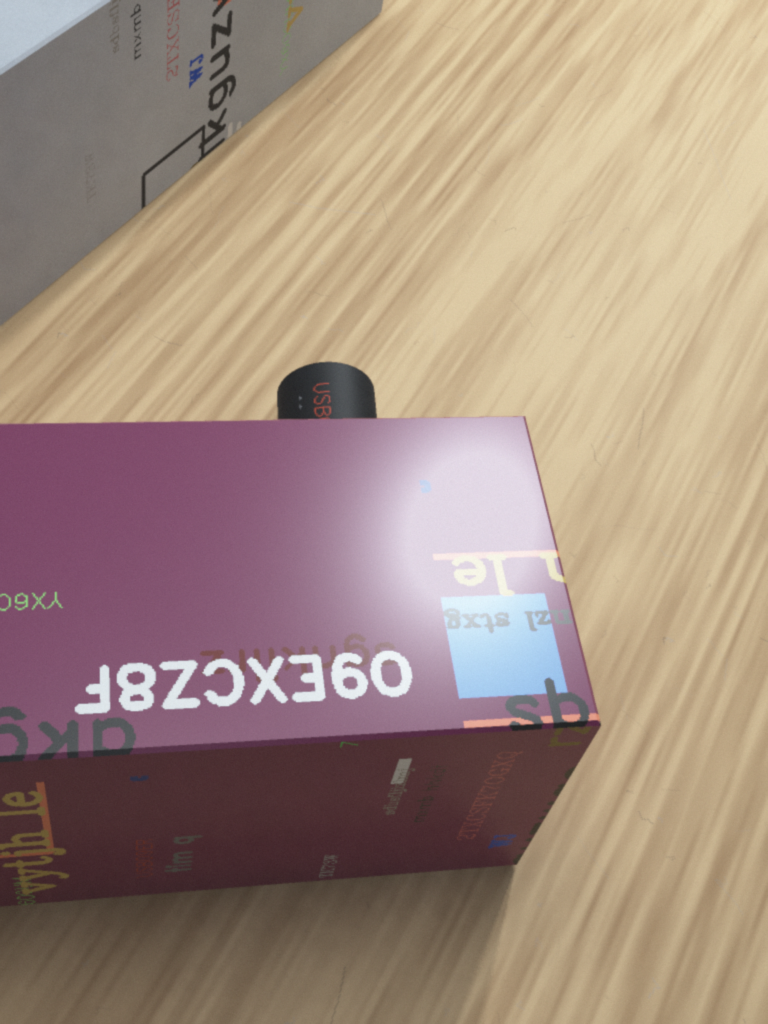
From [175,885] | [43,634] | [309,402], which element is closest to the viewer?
[43,634]

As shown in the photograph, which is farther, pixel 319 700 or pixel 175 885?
pixel 175 885

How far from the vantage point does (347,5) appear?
0.454 m

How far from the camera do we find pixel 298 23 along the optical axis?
0.430 m

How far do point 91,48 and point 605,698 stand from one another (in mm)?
208

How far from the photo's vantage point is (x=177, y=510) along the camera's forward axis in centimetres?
25.9

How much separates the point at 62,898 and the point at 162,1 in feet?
0.751

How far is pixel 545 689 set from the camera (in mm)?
247

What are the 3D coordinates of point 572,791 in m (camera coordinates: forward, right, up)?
(0.315, 0.044, -0.065)

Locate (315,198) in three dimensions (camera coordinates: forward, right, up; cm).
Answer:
(42.0, -2.1, 9.8)

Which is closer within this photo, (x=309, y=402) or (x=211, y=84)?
(x=309, y=402)

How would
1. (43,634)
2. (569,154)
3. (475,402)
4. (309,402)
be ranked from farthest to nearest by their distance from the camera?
(569,154)
(475,402)
(309,402)
(43,634)

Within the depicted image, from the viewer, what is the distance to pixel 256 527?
0.259m

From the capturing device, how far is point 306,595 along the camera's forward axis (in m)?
0.252

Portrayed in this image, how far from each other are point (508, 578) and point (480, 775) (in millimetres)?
38

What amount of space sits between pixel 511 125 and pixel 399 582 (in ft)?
0.814

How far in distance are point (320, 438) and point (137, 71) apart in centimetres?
14.8

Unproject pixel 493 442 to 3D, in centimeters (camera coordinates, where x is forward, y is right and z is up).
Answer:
(28.0, 2.3, 1.4)

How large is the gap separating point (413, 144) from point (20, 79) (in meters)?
0.155

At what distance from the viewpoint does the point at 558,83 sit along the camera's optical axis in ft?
1.548

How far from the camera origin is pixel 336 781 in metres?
0.250

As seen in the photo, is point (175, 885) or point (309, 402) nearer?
point (175, 885)

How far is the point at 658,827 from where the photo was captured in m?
0.313
